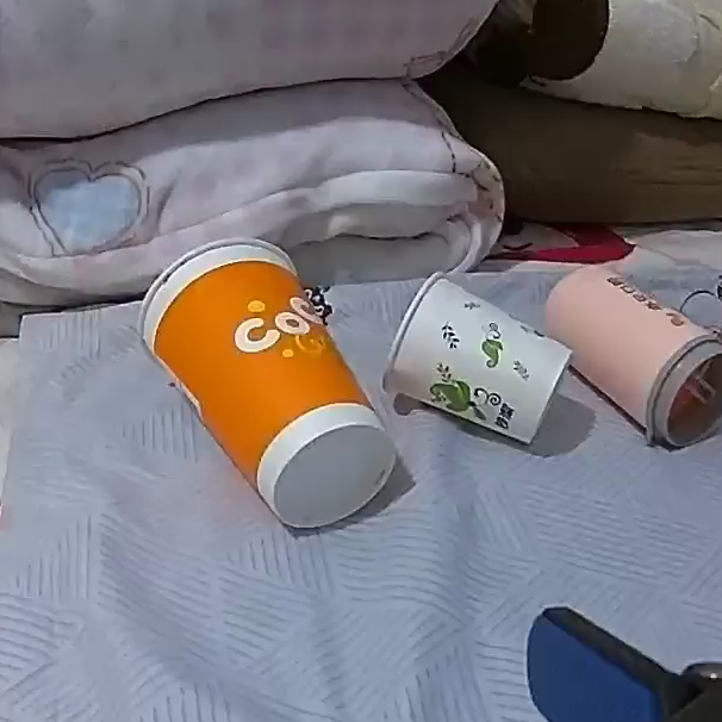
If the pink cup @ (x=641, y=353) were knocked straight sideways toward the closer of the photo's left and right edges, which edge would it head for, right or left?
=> Right.
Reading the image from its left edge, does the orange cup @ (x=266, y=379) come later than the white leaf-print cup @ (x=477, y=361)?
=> No.
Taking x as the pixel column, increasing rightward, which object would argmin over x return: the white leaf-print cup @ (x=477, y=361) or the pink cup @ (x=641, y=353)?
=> The white leaf-print cup.
